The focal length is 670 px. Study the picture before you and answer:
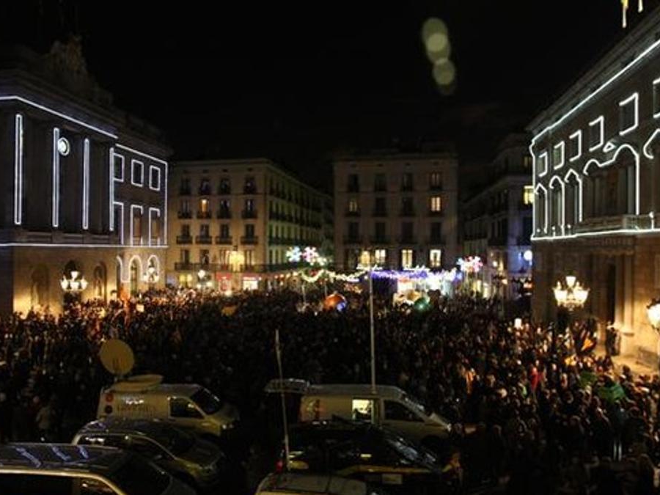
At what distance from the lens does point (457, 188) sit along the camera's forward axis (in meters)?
72.0

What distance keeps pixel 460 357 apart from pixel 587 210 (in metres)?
17.0

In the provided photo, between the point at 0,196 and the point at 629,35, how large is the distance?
31370 millimetres

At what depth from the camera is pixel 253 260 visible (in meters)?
69.8

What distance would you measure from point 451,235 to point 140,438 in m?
61.7

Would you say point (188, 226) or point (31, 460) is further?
point (188, 226)

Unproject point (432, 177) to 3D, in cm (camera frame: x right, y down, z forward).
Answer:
(1080, -746, 7163)

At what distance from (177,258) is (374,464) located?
61.4 m

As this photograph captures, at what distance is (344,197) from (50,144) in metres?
37.4

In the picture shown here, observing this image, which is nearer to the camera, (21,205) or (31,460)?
(31,460)

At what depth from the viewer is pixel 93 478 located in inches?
342

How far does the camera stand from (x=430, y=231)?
233ft

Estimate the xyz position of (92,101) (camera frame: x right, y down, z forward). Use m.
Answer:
(-16.40, -10.06, 45.25)

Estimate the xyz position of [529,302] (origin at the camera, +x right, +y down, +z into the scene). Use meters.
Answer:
(13.89, 3.83, 47.52)

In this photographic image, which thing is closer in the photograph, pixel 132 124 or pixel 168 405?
pixel 168 405

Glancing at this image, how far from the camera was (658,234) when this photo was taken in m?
24.9

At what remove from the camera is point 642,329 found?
26881 millimetres

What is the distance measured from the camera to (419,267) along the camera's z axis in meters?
67.1

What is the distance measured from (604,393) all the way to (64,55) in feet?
126

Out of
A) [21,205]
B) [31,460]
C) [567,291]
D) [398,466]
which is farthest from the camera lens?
[21,205]

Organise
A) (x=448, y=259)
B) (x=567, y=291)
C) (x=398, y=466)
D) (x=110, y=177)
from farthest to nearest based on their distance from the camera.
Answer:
(x=448, y=259), (x=110, y=177), (x=567, y=291), (x=398, y=466)

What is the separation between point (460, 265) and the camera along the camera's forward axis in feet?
192

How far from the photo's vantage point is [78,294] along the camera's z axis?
43292mm
